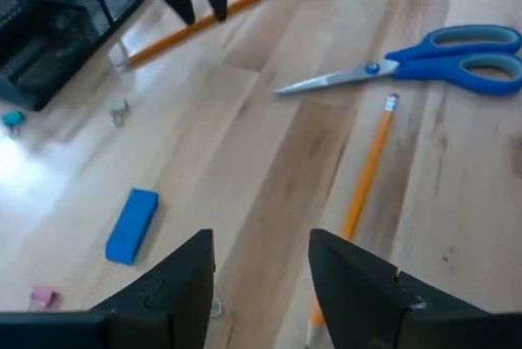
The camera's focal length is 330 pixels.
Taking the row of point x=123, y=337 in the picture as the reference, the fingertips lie above it.
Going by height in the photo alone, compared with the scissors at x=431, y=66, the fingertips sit lower.
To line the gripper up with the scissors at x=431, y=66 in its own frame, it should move 0.137 m right and 0.057 m up.
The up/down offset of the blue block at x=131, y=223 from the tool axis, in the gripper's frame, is 0.042 m down.
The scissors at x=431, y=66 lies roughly 0.227 m from the fingertips.
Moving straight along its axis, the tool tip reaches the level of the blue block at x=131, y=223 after 0.102 m.
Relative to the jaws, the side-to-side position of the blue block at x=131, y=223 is 0.081 m left.
